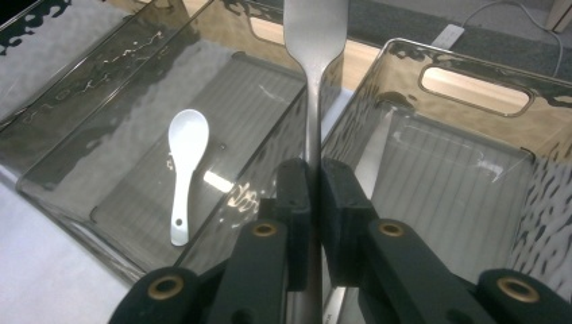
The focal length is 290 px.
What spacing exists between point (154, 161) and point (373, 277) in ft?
0.944

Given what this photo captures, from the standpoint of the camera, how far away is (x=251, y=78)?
34.8 centimetres

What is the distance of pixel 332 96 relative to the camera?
0.306 metres

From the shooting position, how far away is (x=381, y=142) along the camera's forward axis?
0.285 metres

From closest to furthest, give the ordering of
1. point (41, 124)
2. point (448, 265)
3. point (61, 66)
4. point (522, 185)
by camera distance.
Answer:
point (448, 265) < point (522, 185) < point (41, 124) < point (61, 66)

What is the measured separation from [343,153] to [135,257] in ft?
0.679

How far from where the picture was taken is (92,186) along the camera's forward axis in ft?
0.901

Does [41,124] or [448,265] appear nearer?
[448,265]

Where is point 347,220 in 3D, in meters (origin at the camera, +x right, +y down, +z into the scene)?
(0.015, 0.014, 0.072)

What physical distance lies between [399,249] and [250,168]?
0.495 ft

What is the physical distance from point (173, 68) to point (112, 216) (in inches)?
6.29

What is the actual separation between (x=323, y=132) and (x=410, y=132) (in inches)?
3.37

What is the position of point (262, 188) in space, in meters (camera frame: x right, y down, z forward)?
(-0.019, 0.021, 0.240)

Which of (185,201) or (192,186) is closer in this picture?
(185,201)

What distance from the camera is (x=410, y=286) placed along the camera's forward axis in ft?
0.168

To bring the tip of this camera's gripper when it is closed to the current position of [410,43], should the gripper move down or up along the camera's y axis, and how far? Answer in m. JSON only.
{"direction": "up", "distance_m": 0.106}

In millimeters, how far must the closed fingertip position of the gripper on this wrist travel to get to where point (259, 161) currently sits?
106

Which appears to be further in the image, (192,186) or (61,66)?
(61,66)

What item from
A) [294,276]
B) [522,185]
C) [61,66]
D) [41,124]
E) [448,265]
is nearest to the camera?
[294,276]

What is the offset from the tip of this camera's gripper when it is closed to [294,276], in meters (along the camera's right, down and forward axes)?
(-0.006, 0.022, -0.038)

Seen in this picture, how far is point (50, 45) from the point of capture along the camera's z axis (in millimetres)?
382

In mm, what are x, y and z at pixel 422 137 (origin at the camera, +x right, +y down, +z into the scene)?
(133, -24, 284)

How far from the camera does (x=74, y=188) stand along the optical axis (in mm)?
259

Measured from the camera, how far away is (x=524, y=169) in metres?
0.257

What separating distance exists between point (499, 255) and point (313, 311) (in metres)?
0.215

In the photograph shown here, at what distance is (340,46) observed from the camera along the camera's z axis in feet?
0.401

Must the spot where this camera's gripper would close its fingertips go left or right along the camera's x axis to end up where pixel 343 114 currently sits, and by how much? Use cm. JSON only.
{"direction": "right", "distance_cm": 3.5}
